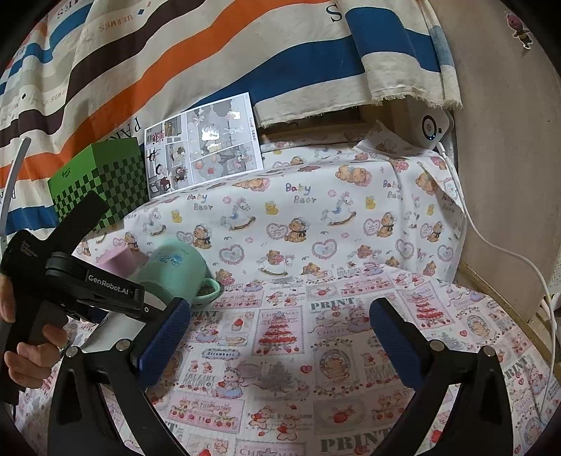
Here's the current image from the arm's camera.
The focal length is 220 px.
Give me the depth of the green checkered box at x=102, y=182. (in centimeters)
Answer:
23.1 centimeters
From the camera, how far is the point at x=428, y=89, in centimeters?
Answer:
16.3 centimeters
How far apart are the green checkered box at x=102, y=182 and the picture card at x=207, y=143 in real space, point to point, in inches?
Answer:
7.7 inches
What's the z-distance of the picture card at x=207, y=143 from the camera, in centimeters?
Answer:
34.4 centimeters
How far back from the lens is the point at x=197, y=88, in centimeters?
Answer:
31.9 centimeters
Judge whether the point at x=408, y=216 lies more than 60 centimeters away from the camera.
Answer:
no
